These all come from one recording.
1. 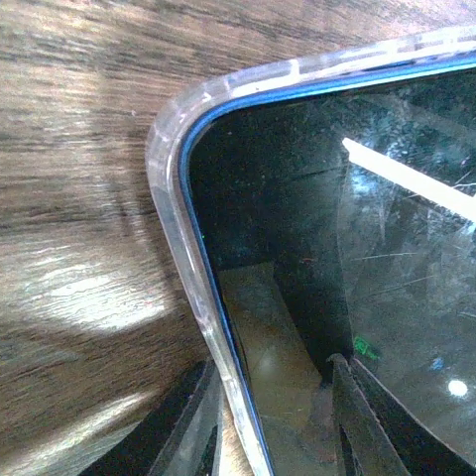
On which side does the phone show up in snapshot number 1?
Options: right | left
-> right
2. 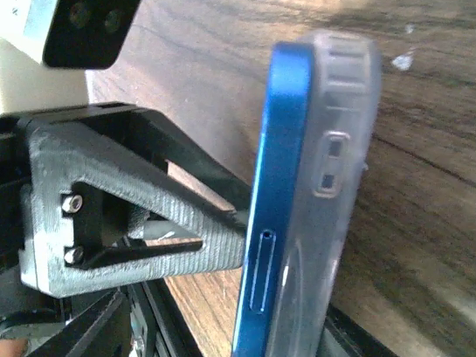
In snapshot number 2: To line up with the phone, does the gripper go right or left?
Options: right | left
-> right
